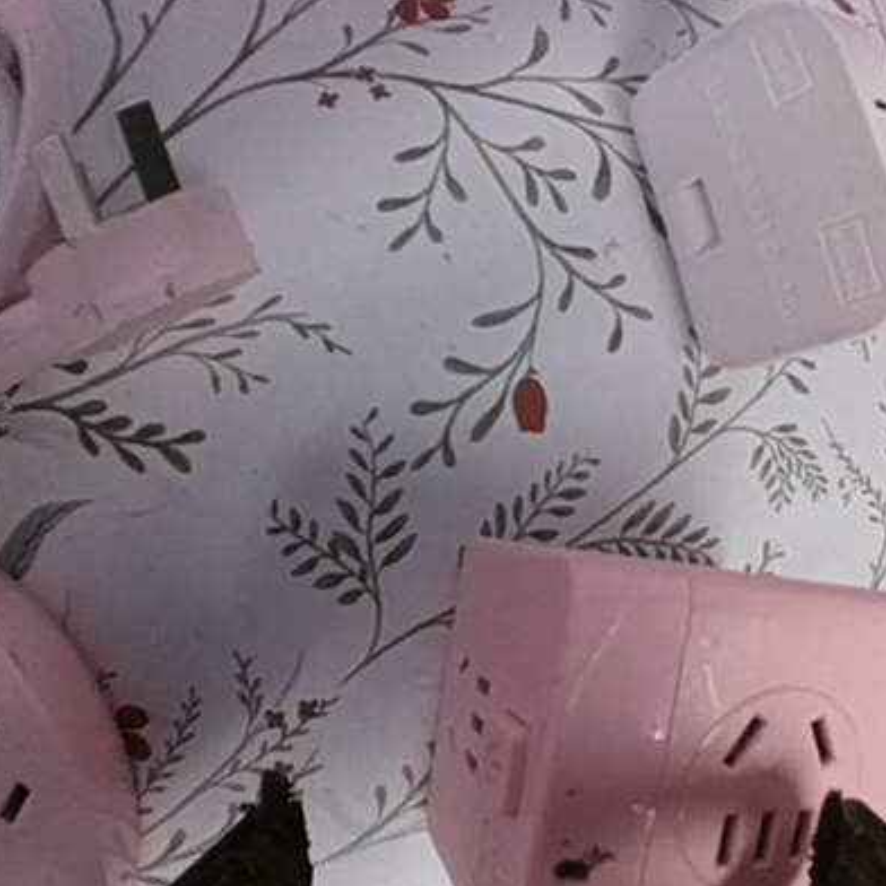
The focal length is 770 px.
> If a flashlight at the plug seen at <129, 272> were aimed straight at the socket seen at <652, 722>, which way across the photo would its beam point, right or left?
right
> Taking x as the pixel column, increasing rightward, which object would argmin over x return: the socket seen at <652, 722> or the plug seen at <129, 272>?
the plug
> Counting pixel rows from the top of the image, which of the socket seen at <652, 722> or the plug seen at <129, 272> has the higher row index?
the socket
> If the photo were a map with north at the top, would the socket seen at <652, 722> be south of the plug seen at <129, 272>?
yes
